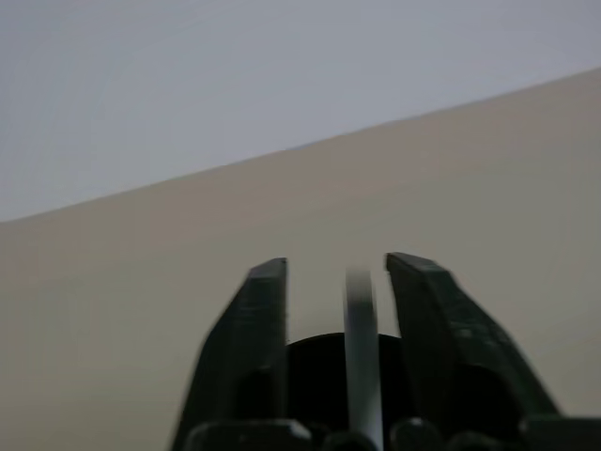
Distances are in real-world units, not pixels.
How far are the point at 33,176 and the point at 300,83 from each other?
1.224 feet

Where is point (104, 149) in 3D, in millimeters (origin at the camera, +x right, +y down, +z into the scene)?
(-257, -101, 483)

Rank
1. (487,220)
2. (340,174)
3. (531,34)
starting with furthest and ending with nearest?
(531,34), (340,174), (487,220)

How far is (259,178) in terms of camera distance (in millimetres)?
442

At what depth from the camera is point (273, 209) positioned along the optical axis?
1.250ft

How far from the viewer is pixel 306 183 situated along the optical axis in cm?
41.6

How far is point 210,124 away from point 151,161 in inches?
3.77

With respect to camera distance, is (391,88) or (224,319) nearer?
(224,319)

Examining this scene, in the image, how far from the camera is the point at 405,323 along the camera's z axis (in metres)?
0.087

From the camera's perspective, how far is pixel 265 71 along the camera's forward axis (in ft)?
1.566

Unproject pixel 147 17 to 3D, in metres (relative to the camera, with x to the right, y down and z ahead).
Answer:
(-0.175, -0.241, 0.421)

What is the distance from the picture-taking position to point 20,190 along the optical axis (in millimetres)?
484

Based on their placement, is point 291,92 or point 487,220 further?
point 291,92

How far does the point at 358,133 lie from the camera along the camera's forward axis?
50.4 centimetres

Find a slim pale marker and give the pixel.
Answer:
(362, 349)

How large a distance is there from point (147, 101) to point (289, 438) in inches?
19.36

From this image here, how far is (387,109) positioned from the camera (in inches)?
21.36

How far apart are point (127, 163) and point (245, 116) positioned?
0.562 feet
